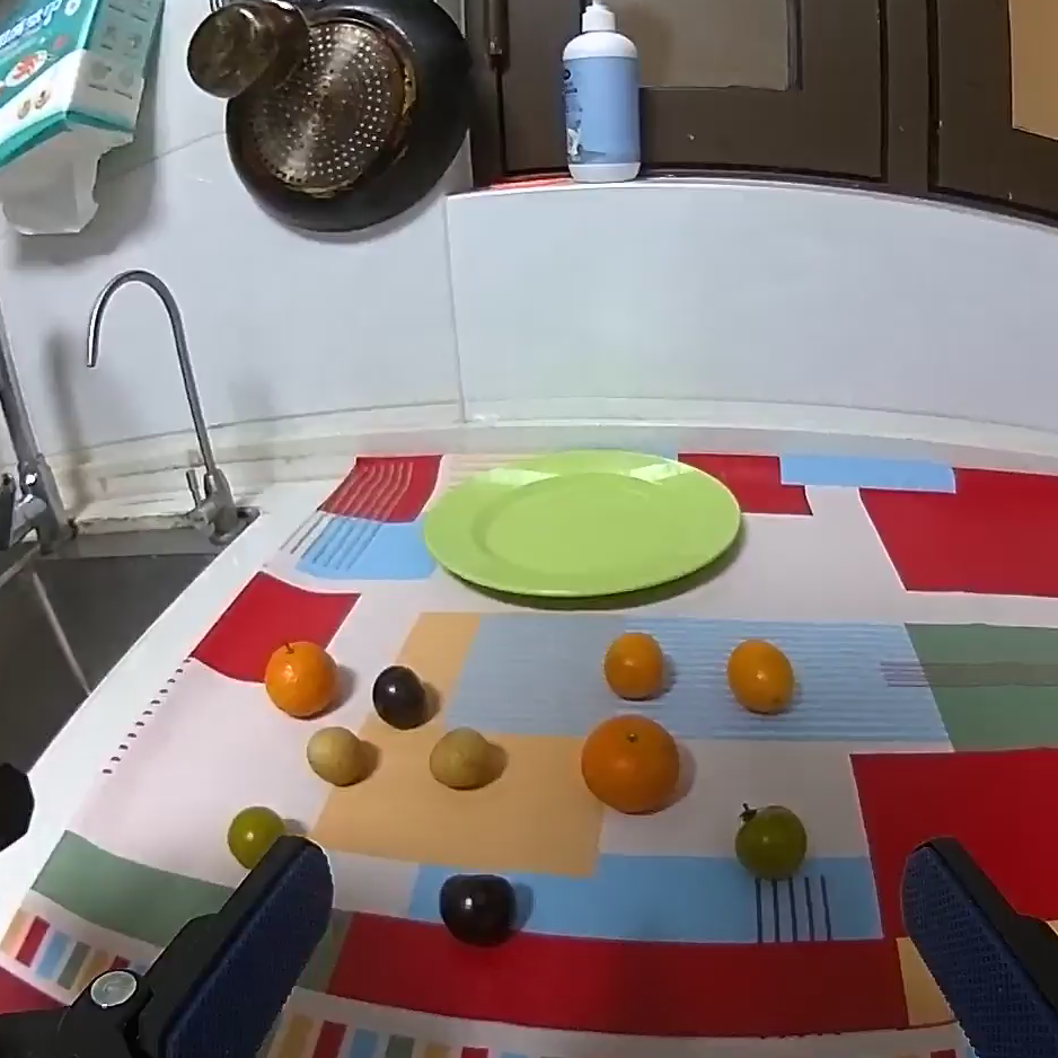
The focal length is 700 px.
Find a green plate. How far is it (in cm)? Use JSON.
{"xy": [596, 522], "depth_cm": 49.6}
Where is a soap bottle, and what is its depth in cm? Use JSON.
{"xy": [602, 59], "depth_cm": 39.4}
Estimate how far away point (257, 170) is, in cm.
41.8
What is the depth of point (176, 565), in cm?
52.7
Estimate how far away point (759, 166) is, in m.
0.488
